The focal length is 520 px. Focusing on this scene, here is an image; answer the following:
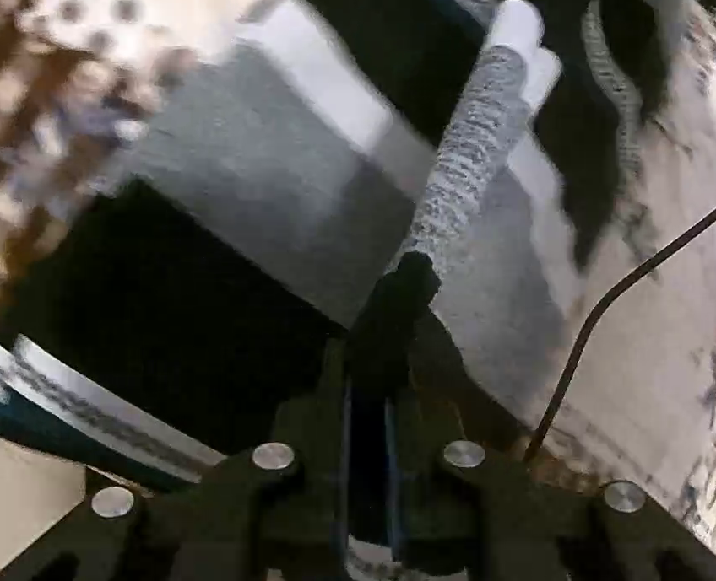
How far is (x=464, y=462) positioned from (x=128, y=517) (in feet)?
0.17

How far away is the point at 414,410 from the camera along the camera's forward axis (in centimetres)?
9.3

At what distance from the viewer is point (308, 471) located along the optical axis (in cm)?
8.0

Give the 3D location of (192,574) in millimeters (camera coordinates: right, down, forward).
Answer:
(-21, 38, 57)

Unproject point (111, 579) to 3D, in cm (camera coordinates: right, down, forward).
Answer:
(-3.1, 3.8, 5.3)

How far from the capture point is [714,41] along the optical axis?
1.283 feet

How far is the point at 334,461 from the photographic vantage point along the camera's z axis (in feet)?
0.27

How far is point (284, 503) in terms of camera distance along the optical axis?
7.5 cm

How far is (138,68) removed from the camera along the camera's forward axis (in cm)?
15.8

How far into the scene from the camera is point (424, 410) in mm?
93

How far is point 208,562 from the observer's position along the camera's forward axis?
0.06 meters

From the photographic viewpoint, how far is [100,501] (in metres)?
0.07

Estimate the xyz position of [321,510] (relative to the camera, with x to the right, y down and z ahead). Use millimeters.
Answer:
(-5, 34, 73)
